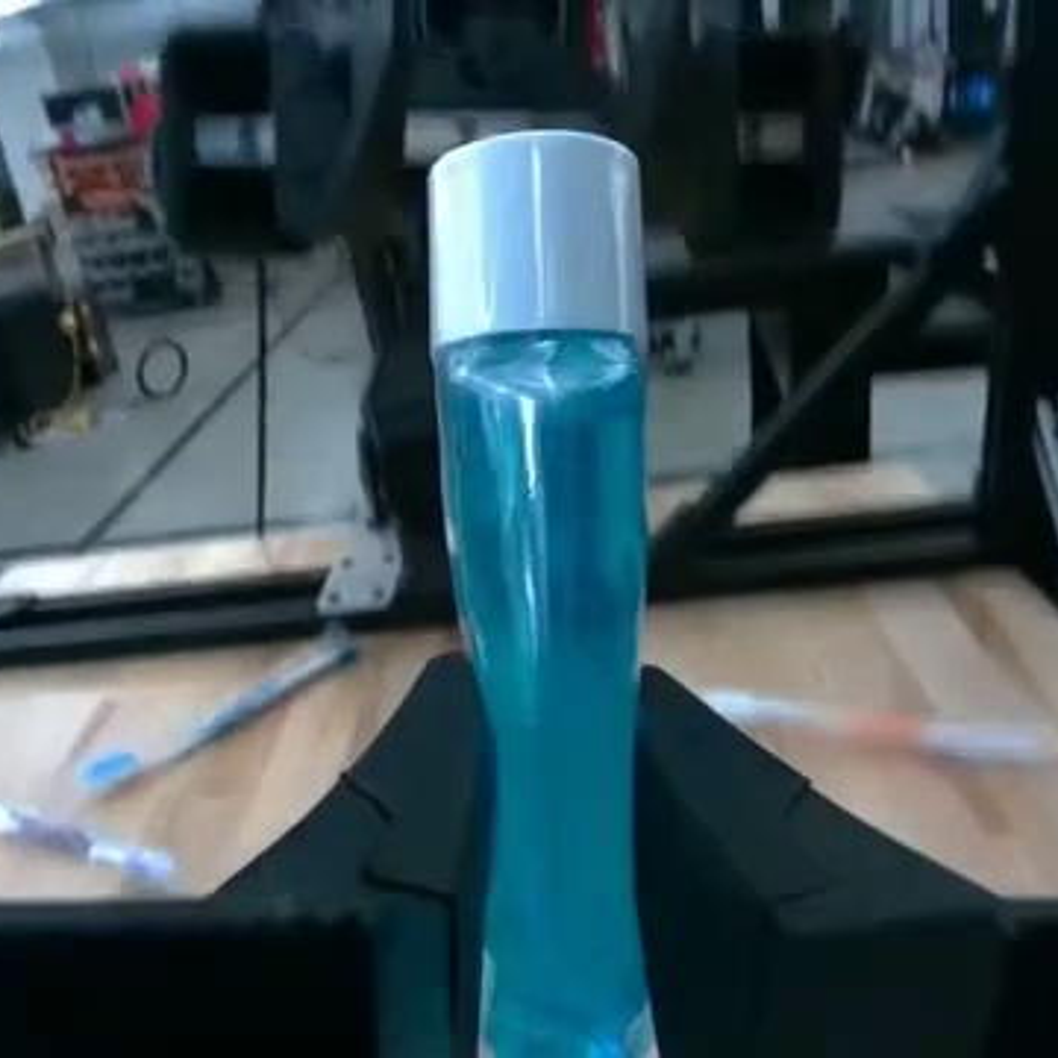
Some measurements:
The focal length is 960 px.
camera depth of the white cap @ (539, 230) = 8.9 cm
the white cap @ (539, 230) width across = 2.1 cm
